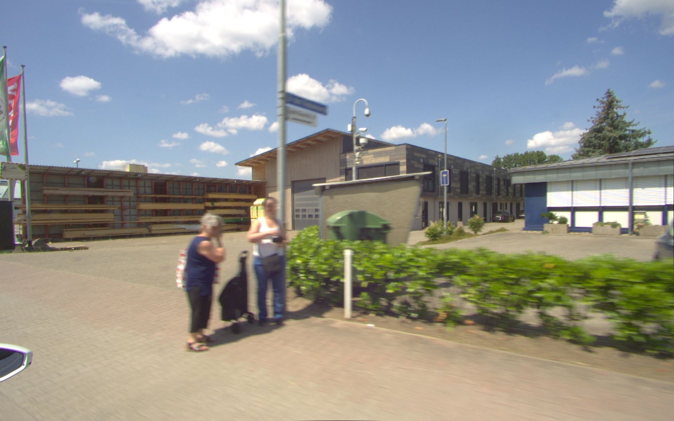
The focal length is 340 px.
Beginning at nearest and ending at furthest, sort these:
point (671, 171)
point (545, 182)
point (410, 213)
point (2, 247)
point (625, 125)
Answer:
point (410, 213)
point (2, 247)
point (671, 171)
point (545, 182)
point (625, 125)

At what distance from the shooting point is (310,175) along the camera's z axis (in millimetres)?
37447

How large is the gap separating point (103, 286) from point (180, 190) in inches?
1298

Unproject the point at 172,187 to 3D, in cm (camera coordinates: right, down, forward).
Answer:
(-1752, -300, 3656)

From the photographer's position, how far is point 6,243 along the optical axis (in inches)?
533

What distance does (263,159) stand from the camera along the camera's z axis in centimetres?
4162

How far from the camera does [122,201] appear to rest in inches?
1300

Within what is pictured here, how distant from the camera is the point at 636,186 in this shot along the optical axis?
15.5 meters

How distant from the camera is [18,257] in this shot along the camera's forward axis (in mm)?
11550

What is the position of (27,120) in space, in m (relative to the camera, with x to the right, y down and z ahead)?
(-14.45, -4.32, 16.05)

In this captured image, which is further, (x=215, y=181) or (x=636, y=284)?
(x=215, y=181)

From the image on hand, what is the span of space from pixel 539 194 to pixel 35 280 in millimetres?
20640

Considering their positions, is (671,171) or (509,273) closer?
(509,273)

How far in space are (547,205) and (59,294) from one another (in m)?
20.0

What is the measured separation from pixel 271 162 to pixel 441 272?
128ft

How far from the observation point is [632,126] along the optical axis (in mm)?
33836

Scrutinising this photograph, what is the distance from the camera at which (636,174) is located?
1522 cm

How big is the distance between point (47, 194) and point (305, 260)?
33291 millimetres

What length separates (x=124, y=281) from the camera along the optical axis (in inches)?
285

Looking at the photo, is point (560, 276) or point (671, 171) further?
point (671, 171)

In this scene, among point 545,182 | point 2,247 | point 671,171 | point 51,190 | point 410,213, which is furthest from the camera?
point 51,190

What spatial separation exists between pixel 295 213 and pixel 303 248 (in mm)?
34497

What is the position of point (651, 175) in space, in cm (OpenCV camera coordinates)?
(1352, -172, 1483)
